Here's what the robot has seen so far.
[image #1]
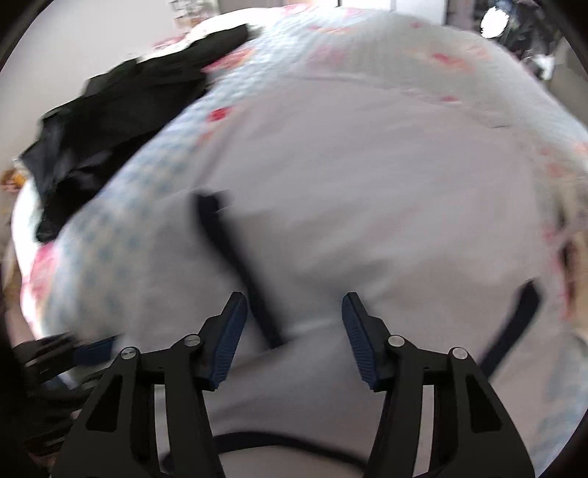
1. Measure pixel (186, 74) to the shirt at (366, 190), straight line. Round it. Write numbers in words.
Fourteen inches.
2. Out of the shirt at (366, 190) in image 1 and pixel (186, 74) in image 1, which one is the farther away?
Pixel (186, 74) in image 1.
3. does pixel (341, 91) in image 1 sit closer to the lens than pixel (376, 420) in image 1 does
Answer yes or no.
No.
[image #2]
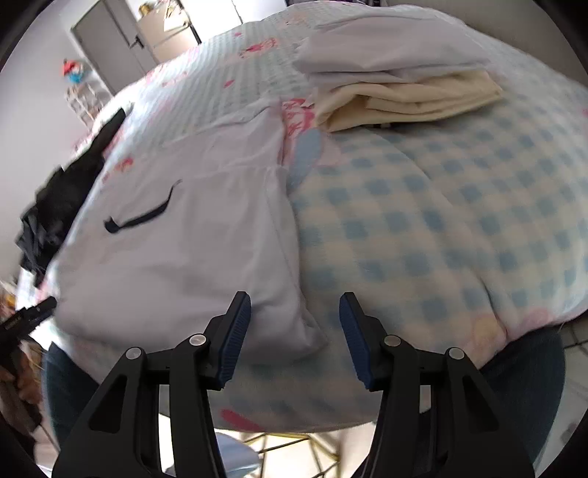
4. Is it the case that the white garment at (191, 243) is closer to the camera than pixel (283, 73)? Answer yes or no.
Yes.
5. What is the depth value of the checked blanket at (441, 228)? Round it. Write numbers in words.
Five inches.
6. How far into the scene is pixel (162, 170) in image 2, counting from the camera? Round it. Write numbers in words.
Eleven inches.
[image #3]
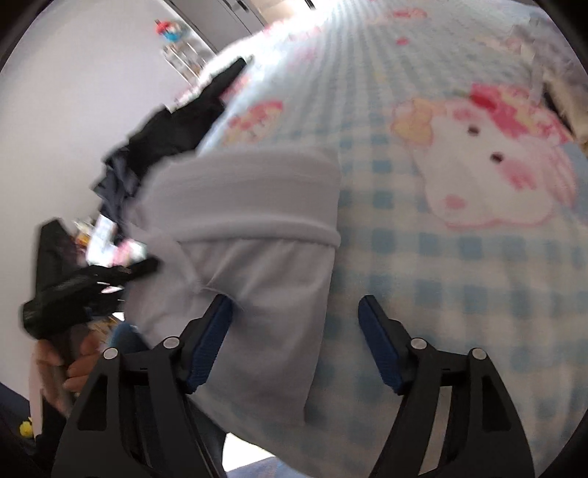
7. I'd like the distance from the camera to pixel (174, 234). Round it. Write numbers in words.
Five inches.
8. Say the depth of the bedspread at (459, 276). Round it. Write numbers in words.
Four inches.
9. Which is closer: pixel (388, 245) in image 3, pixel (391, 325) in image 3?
Pixel (391, 325) in image 3.
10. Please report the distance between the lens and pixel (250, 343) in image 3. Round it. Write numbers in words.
Five inches.
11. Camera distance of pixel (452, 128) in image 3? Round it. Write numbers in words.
Five inches.
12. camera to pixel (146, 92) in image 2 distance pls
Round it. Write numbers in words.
Twenty-eight inches.
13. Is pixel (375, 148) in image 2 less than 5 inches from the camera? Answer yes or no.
No.
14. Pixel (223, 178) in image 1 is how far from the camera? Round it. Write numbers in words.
Seven inches.
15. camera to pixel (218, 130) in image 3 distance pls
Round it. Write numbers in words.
Fifteen inches.
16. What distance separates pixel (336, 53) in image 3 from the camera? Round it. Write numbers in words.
Thirteen inches.
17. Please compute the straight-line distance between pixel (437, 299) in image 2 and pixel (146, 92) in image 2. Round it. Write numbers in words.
Forty-seven inches.
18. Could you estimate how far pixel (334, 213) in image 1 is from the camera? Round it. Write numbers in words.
Six inches.
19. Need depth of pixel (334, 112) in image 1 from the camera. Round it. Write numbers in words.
Nine inches.
